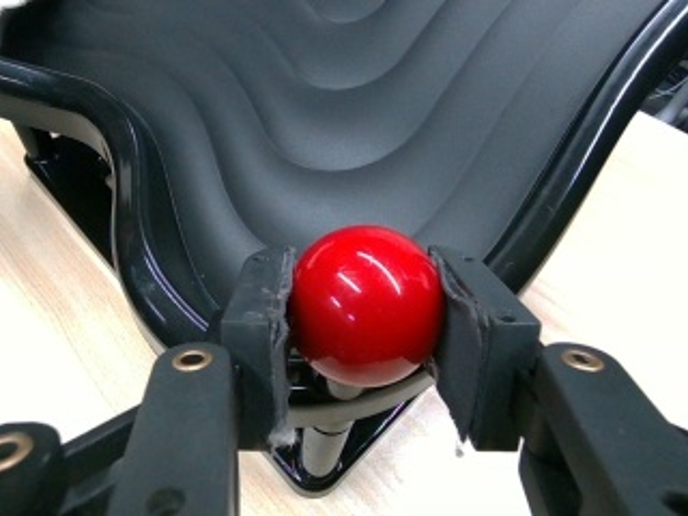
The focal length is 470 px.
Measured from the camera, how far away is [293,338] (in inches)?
3.57

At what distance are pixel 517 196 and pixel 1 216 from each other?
11.32 inches

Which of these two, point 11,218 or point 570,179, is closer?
point 570,179

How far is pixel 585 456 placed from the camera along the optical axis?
0.182 ft

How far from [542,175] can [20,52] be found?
0.226 metres

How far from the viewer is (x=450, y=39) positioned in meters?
0.159

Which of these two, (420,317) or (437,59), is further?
(437,59)

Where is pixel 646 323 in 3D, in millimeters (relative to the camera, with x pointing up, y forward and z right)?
(-37, 272, 170)

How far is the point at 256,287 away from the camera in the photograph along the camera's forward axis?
3.33 inches

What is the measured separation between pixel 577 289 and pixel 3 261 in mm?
328

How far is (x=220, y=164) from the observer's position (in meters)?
0.173

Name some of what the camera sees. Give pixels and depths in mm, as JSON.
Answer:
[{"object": "red ball knob", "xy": [364, 302], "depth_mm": 85}]

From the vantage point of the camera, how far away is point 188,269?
0.134m

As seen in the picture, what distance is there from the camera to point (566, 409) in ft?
0.203

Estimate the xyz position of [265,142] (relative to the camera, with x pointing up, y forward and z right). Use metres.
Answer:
(0.044, 0.177, -0.030)

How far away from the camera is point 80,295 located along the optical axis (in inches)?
9.45

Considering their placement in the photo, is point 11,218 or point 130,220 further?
point 11,218

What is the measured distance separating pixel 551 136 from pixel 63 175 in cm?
27.7
